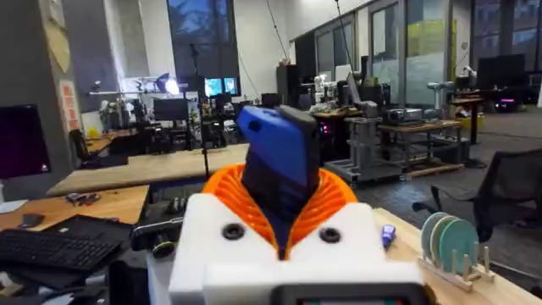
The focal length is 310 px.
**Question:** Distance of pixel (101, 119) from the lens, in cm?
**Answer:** It's 562.8 centimetres away.

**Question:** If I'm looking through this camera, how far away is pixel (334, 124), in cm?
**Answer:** About 486.8 centimetres from the camera.

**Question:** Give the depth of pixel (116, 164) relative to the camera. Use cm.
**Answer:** 268.4 centimetres.

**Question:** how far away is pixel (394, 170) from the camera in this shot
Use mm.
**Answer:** 4269 millimetres or so.

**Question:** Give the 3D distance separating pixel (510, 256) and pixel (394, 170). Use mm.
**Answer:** Roughly 2080 millimetres in a straight line.

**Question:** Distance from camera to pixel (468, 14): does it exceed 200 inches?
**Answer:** yes

